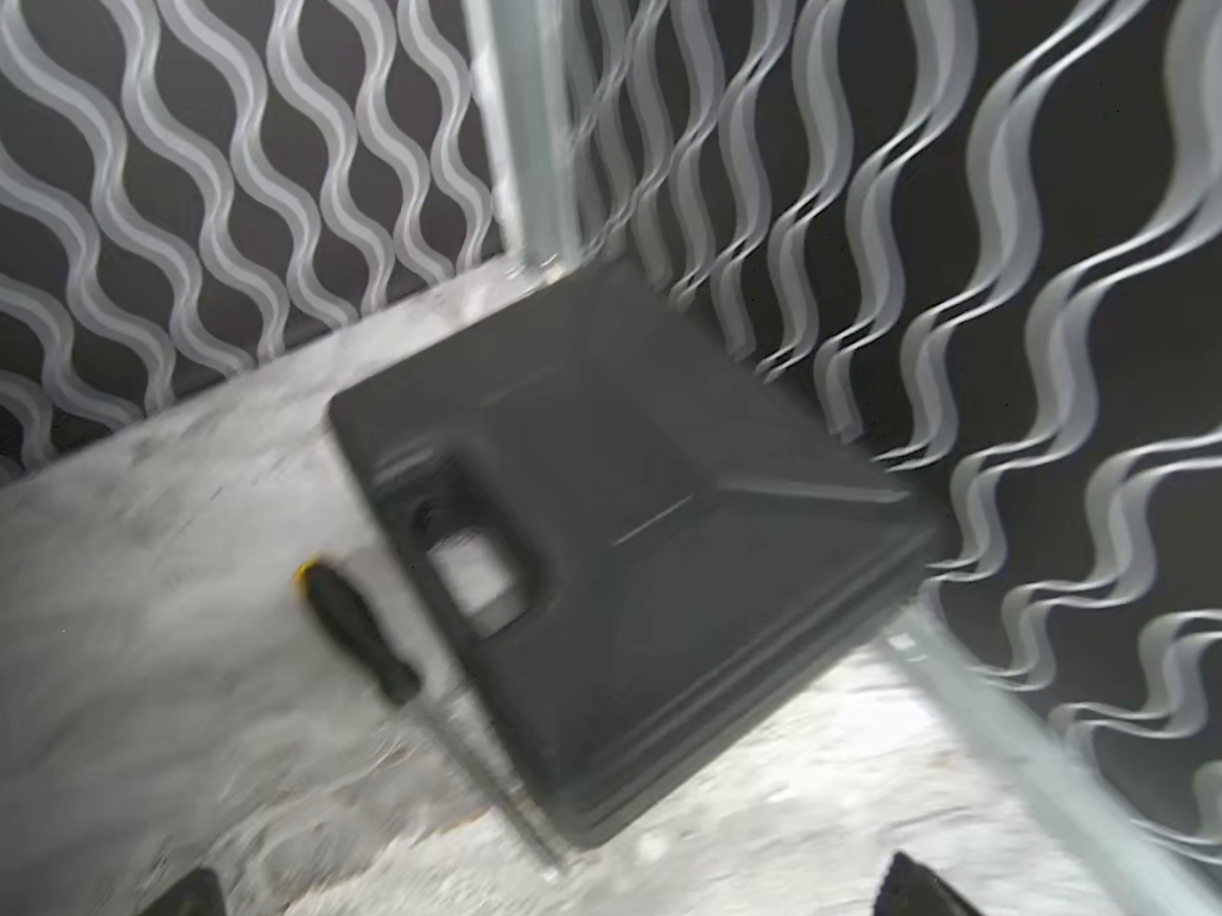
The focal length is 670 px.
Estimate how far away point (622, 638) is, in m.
0.25
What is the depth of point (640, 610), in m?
0.26
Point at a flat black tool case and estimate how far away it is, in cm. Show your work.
Pixel: (628, 563)
Opposite edges: (439, 635), (822, 425)
Span in the image = √((822 - 439)² + (635 - 425)²) = 437 px
True span ≈ 18.8 cm
Depth = focal length · true span / span in the image = 670 · 18.8 / 437 = 28.8 cm
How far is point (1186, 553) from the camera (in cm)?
21.1
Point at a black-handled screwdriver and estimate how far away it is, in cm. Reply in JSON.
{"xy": [356, 623], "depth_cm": 31.5}
